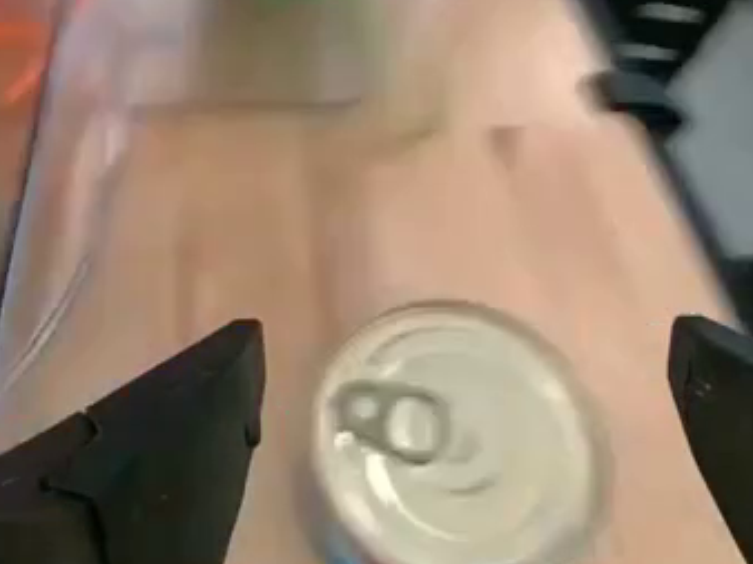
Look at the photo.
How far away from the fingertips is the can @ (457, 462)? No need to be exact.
4 inches.
